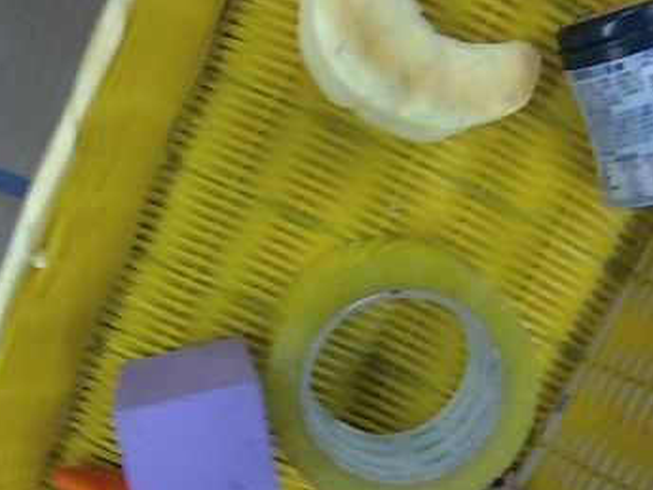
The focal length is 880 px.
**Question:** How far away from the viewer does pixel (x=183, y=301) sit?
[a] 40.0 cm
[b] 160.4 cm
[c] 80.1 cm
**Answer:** a

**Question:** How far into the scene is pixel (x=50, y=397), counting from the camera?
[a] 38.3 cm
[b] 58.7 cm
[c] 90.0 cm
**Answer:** a

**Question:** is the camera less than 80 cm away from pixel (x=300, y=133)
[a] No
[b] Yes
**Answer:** b

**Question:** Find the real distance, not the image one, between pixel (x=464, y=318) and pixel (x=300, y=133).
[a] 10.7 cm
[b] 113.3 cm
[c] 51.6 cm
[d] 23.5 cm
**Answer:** a

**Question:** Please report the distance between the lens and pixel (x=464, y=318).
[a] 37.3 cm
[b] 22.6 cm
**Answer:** a

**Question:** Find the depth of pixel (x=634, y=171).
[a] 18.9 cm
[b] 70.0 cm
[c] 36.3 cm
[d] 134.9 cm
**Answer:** c

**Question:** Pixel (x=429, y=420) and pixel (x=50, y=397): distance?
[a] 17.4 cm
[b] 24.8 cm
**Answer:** a

